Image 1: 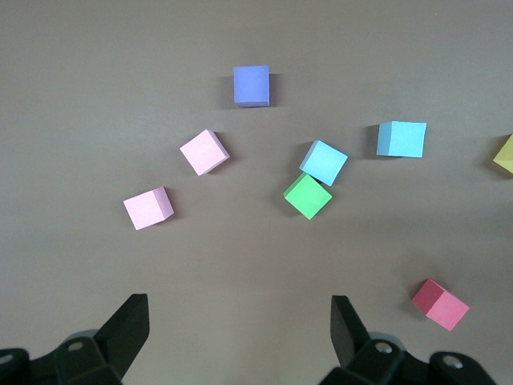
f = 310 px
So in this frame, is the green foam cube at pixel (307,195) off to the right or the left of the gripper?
right
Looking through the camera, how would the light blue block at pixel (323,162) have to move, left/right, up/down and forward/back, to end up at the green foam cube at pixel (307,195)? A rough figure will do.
3 cm to the left, 6 cm down, 1 cm forward
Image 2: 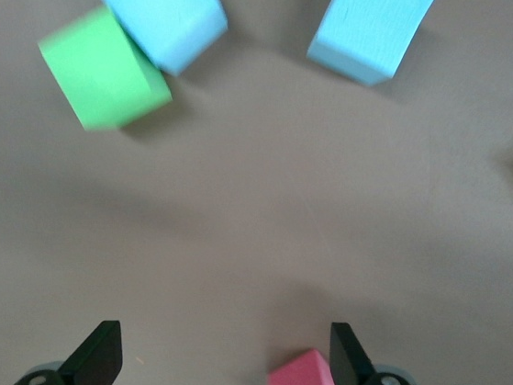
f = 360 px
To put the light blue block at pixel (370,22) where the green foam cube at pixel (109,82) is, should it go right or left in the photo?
left
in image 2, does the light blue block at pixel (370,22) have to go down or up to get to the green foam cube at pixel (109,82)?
down
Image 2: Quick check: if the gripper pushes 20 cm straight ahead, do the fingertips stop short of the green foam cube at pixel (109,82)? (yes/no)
no
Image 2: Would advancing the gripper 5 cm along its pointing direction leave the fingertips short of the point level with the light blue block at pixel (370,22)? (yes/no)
yes
